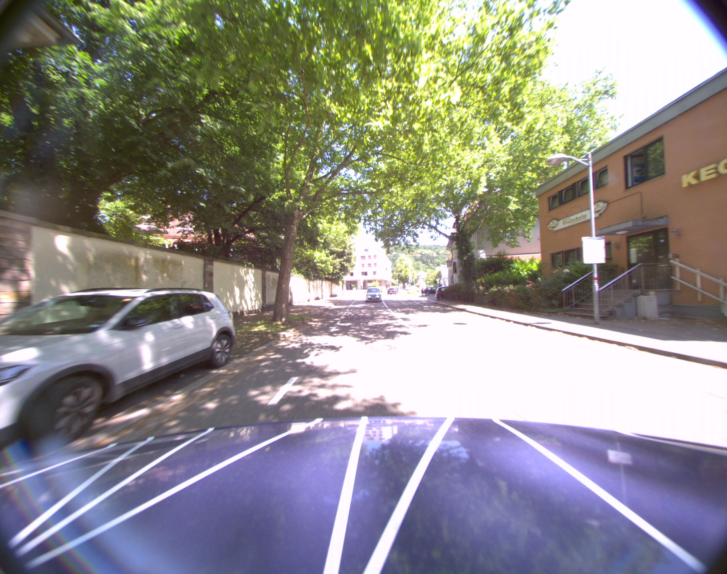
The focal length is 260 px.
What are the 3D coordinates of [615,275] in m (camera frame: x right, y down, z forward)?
(11.03, -0.62, 11.22)

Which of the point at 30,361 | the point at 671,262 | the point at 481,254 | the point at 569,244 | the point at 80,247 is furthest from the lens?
the point at 481,254

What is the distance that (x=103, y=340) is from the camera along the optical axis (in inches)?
119

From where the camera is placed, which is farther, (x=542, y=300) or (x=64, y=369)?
(x=542, y=300)

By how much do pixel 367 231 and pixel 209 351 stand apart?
12.1 metres

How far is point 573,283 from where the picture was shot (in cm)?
1145

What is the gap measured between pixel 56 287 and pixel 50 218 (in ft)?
14.9

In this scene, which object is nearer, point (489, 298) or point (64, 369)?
point (64, 369)

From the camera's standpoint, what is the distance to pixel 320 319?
13799mm

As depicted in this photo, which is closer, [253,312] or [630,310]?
[630,310]

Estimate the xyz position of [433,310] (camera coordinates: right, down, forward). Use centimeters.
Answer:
(504, 148, 1868)

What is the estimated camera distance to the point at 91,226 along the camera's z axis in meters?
8.98

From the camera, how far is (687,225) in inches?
342

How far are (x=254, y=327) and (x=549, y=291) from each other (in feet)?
42.8

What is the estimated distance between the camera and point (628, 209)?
10605 mm

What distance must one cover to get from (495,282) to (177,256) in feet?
56.5

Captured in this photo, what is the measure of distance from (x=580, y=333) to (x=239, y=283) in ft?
47.9

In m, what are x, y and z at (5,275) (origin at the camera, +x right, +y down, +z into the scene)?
(-6.82, -0.27, 4.85)

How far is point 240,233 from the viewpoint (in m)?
15.5

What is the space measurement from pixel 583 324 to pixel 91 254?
15.7m

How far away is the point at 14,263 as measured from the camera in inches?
195

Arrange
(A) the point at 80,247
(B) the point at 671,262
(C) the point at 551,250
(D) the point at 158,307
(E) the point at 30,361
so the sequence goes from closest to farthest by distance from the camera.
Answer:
1. (E) the point at 30,361
2. (D) the point at 158,307
3. (A) the point at 80,247
4. (B) the point at 671,262
5. (C) the point at 551,250

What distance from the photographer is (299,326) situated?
1063 cm
